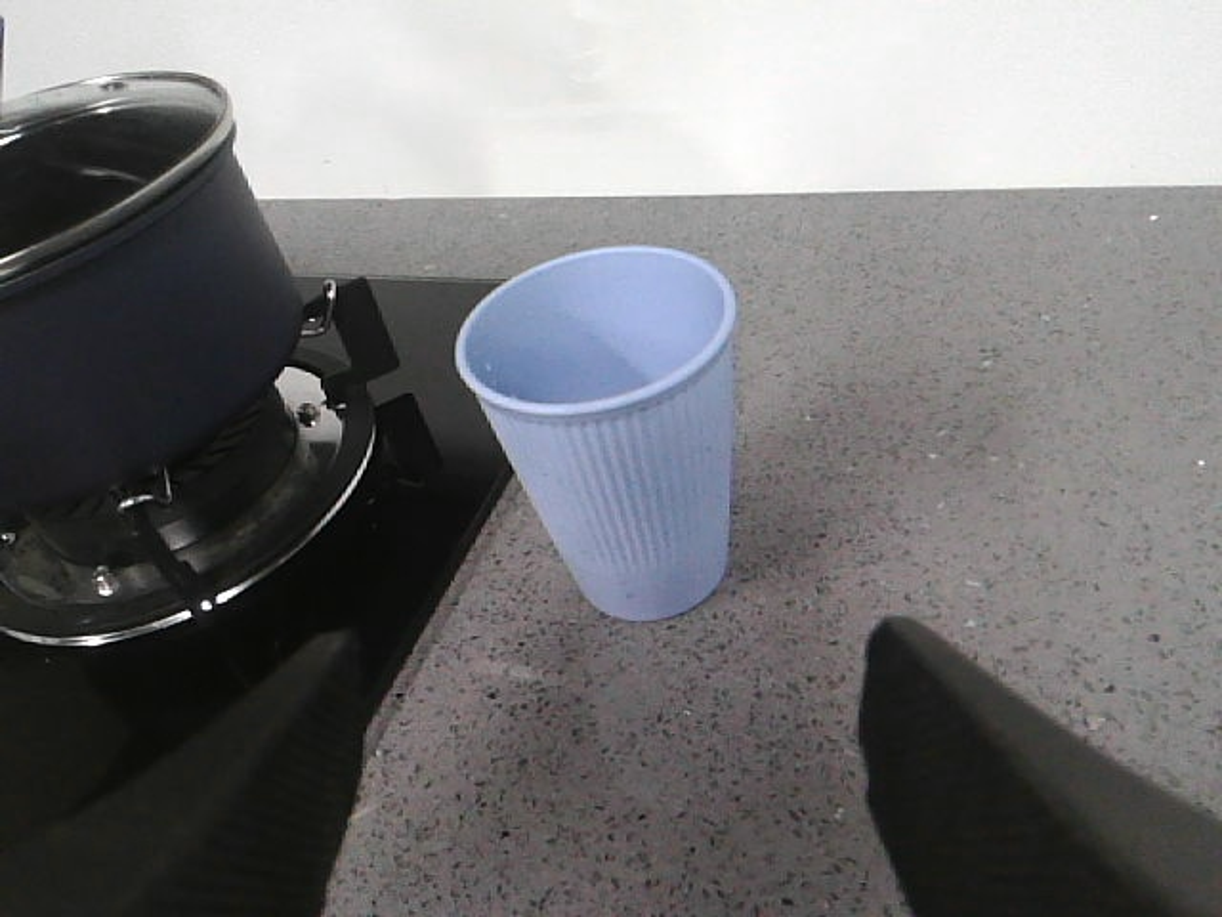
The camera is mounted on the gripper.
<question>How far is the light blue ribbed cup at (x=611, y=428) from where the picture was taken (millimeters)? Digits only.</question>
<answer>245</answer>
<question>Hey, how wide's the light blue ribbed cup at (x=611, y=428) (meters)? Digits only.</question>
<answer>0.07</answer>
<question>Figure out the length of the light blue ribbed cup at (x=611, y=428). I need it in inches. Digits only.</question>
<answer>5</answer>
